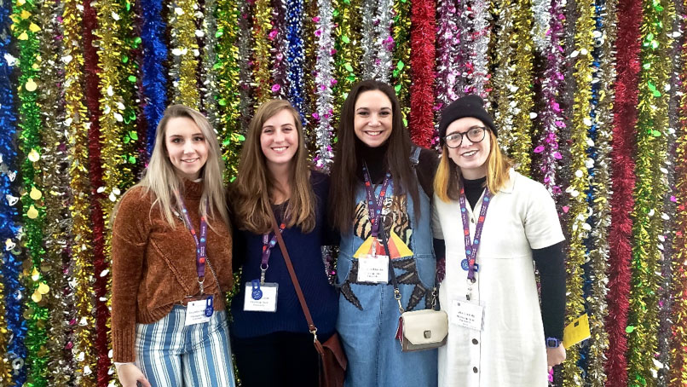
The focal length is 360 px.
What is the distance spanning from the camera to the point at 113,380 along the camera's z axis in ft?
7.03

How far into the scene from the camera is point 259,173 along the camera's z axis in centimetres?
173

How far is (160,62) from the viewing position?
2.14 metres

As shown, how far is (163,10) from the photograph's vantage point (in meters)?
2.17

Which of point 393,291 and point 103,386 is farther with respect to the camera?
point 103,386

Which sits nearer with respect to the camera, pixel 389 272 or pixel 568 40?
pixel 389 272

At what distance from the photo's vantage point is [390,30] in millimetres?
2338

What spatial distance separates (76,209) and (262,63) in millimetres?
1375

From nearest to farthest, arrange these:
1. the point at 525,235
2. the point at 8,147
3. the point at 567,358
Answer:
the point at 525,235
the point at 8,147
the point at 567,358

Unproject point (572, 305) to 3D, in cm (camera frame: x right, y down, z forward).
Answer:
(148, 73, 234)

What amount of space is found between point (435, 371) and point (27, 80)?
2.63 meters

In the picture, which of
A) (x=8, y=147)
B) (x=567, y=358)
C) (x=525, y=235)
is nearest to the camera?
(x=525, y=235)

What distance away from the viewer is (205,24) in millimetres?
2174

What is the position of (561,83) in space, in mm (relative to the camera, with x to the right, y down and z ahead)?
(1398, -709, 2320)

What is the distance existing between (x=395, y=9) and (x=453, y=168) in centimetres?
125

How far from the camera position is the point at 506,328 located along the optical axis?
150 centimetres

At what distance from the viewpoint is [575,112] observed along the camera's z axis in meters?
2.33

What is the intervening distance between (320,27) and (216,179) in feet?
3.98

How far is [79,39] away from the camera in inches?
81.0

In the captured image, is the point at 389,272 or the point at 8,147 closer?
the point at 389,272

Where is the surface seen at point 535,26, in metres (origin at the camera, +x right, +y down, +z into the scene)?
(1.21, -1.05, 2.28)

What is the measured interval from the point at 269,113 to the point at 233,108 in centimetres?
63

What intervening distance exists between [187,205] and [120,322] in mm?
535
